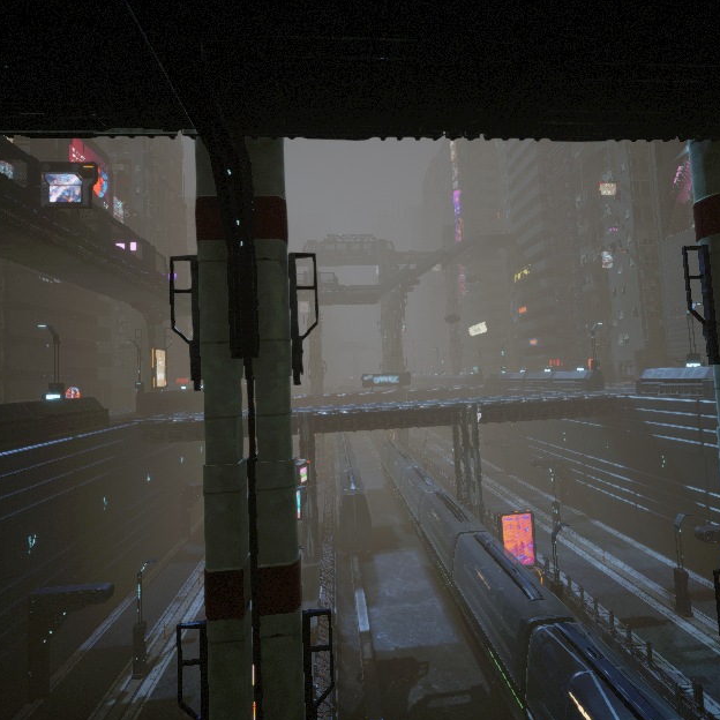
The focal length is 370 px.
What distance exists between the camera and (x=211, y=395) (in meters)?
8.96

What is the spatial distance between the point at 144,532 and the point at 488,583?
25.5m

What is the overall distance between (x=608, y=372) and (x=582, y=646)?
45.8 m

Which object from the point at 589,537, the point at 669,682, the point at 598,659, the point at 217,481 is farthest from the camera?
the point at 589,537

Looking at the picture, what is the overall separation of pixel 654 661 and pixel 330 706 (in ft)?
51.9

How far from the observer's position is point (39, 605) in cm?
1789

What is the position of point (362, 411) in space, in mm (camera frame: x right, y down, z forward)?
(255, 4480, 32229)

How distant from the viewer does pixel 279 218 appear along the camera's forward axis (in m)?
9.25

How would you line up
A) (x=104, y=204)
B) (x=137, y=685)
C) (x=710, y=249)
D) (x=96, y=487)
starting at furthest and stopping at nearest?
(x=104, y=204)
(x=96, y=487)
(x=137, y=685)
(x=710, y=249)

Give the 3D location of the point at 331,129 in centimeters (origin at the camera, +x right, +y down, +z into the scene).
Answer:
(-64, -519, 828)

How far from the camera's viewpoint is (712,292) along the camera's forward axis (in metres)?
10.4

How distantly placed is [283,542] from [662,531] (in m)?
32.5

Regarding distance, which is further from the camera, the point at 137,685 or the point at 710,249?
the point at 137,685

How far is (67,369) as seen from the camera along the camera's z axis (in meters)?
38.1

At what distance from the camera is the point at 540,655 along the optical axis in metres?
14.4

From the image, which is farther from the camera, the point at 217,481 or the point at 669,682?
the point at 669,682

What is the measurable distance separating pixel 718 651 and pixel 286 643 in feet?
76.8

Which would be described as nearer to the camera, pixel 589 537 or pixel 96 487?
pixel 96 487

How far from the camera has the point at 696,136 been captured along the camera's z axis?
9.18 meters

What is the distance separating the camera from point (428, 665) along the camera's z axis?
65.8 ft

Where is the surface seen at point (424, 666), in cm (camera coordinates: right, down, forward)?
(345, 1648, 1999)

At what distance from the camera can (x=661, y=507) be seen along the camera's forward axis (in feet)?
90.9

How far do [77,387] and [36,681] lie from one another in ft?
88.4
